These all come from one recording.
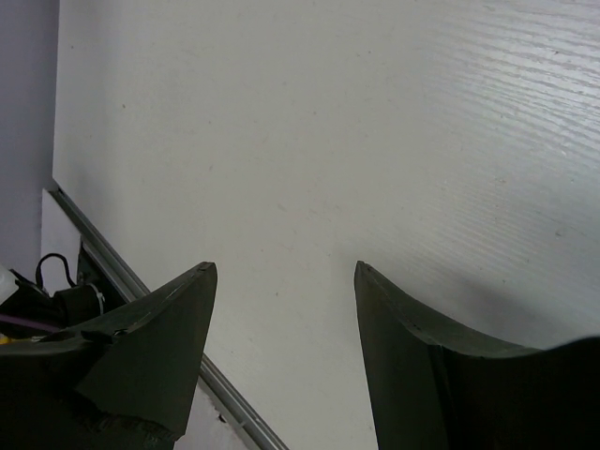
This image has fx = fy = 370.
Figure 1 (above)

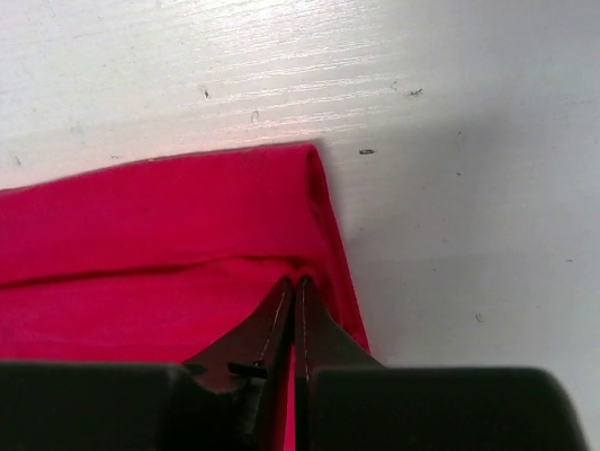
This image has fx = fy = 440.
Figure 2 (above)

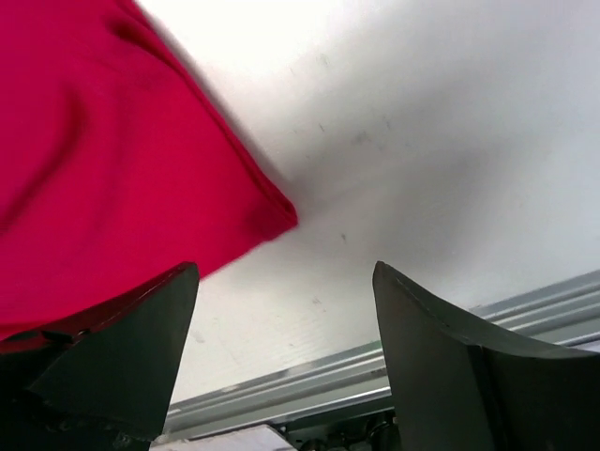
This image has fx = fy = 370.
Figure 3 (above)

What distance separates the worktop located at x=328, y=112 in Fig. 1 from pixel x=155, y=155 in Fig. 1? 25.5 centimetres.
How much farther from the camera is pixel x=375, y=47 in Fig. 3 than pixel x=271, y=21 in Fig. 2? 3.0 centimetres.
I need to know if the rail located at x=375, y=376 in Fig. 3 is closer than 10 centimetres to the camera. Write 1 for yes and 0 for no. 0
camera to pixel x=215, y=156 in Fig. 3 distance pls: 17.9 centimetres.
